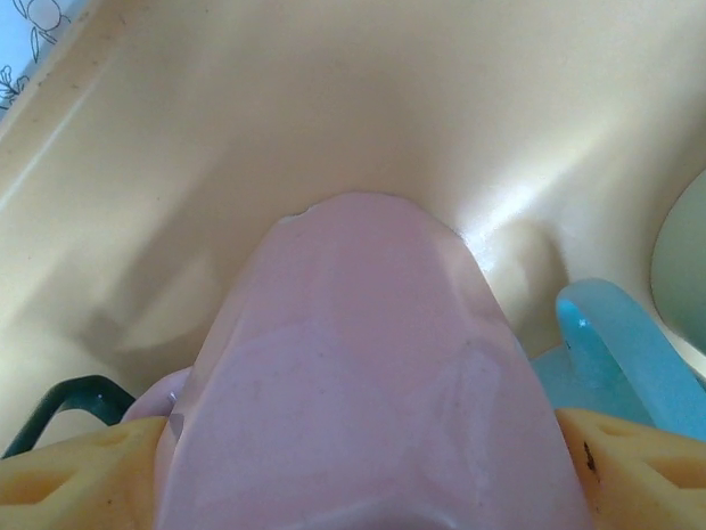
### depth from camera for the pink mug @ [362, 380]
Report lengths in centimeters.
6.9 cm.

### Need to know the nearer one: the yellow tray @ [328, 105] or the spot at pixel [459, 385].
The spot at pixel [459, 385] is closer to the camera.

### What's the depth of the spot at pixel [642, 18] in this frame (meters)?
It's 0.124 m away.

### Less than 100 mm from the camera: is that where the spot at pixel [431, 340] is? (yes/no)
Yes

